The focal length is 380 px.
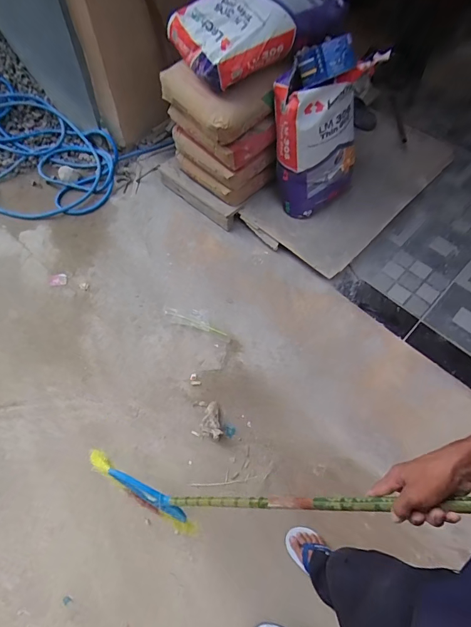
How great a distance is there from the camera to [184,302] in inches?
60.39

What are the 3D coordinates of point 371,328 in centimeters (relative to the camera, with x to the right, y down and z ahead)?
(50.7, 5.7, 142.0)

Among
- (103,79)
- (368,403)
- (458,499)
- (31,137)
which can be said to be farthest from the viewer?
(31,137)

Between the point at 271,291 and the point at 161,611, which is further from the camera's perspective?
the point at 271,291

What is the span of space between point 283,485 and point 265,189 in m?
1.12

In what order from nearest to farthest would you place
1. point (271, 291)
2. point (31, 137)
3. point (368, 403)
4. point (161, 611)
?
point (161, 611) → point (368, 403) → point (271, 291) → point (31, 137)

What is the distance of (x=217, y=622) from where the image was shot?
1072mm

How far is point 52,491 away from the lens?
1.23 meters

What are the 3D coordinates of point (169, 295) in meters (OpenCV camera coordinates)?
(-0.269, -0.075, 1.550)

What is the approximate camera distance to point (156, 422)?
4.395ft

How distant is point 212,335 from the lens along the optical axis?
4.880 ft

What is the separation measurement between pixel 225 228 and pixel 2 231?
104.2 centimetres

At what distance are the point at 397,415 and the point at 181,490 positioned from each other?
76.5 cm

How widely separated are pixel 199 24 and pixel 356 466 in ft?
5.11

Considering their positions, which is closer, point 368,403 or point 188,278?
point 368,403

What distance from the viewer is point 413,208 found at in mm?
1607

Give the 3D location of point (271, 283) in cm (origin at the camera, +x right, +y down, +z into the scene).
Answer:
(14.6, -12.0, 154.4)

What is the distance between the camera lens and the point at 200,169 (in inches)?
63.36

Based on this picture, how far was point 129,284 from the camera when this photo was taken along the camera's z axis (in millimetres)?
1646

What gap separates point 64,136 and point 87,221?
635 mm

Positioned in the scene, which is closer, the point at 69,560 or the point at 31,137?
the point at 69,560

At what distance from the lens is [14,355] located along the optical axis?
4.872ft

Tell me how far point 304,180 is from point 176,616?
1497 mm
